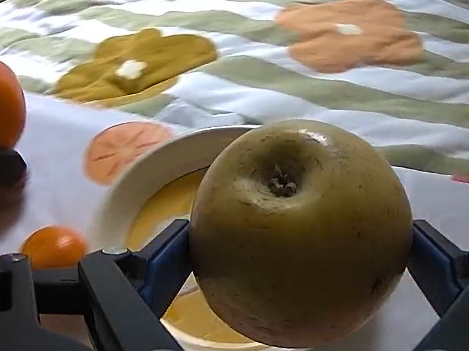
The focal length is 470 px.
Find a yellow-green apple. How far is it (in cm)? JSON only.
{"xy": [300, 226], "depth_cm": 10.6}
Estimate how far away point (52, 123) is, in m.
0.423
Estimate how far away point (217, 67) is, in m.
0.781
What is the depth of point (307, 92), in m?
0.750
